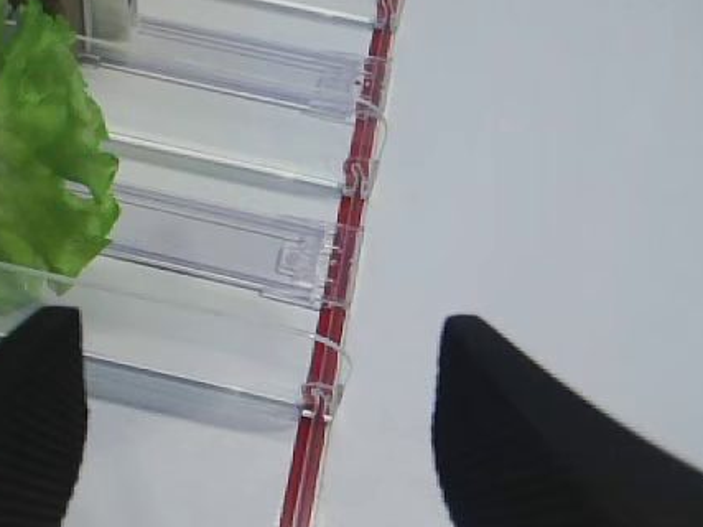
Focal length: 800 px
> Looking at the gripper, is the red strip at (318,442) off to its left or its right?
right
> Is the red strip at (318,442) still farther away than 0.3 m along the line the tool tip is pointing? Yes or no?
no
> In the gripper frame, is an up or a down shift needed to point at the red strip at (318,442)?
down
